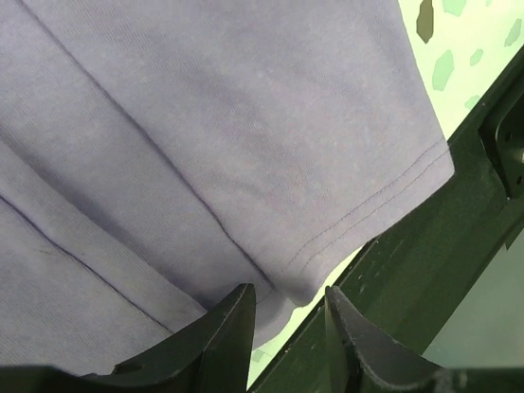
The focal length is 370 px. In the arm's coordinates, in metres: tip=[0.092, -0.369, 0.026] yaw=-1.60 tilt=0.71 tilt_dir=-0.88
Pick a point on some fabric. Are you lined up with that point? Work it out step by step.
Fabric: at (196, 147)
Going straight down, the gripper lands at: (274, 278)
Offset right in the image ≈ -0.027 m
Offset up in the image ≈ 0.057 m
Image right, in the arm's axes = (cos(yaw), sin(yaw)) = (cos(-1.60), sin(-1.60)) = (-0.029, -1.000)
Image up, in the arm's axes = (-sin(yaw), cos(yaw)) = (1.000, -0.029)
Move = offset right × image right + offset up × image up = -0.027 × (-0.029, -1.000) + 0.057 × (1.000, -0.029) = (0.058, 0.025) m
Target = tip + move = (0.092, -0.369) + (0.058, 0.025) = (0.150, -0.344) m
Distance to move = √(0.058² + 0.025²) = 0.063 m
Lined up (within 0.02 m)? 0.063 ≥ 0.02, so no
